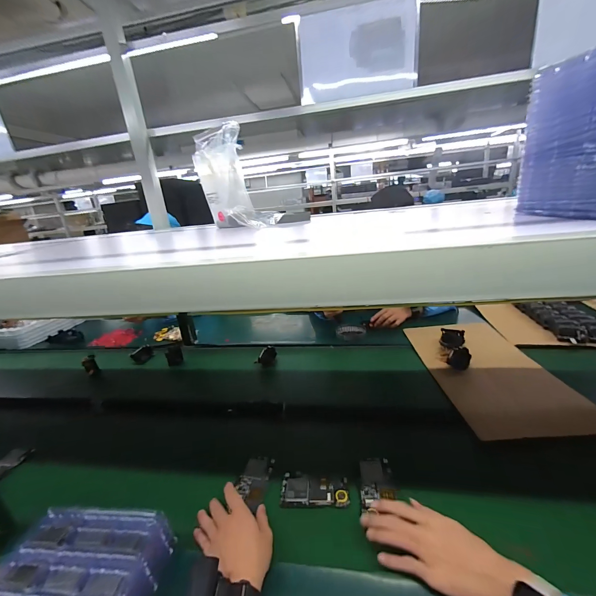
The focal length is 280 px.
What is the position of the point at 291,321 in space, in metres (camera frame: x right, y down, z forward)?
(-0.030, 0.103, 1.231)

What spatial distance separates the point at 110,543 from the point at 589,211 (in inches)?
29.38

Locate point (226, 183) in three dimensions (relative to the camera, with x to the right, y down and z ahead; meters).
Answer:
(-0.173, -0.278, 0.692)

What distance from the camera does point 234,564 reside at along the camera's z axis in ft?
1.260

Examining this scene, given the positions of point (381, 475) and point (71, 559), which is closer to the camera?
point (71, 559)

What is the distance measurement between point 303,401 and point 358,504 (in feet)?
1.305

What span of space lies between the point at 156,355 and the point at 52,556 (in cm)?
71.4

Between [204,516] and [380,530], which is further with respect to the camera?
[204,516]

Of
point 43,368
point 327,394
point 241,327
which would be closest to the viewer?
point 327,394

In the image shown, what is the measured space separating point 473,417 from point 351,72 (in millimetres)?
930

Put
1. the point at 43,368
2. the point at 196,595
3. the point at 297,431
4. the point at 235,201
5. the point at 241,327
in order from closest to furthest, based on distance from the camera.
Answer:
the point at 196,595, the point at 297,431, the point at 235,201, the point at 241,327, the point at 43,368

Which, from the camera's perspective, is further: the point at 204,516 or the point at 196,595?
the point at 204,516

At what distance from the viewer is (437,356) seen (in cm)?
85.9

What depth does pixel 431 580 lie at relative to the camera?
0.372 meters

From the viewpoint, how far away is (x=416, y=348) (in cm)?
92.2

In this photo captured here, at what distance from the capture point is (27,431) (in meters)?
0.752

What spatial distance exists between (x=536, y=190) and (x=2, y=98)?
4.890ft

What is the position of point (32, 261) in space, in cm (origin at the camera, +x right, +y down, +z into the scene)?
(-69.2, -9.4, 73.9)

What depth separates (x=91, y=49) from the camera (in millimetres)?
1199

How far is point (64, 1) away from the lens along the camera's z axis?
5.086 ft

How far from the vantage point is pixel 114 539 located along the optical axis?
42.0 cm

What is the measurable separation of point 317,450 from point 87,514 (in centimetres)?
40.6

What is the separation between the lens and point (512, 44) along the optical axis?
0.765 meters
